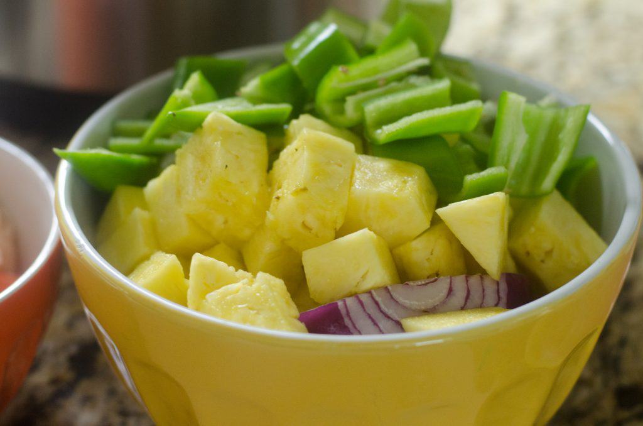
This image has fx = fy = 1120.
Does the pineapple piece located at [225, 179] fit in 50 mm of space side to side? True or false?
True
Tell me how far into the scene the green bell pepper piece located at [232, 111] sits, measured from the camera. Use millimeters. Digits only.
316
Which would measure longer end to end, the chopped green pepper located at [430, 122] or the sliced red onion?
sliced red onion
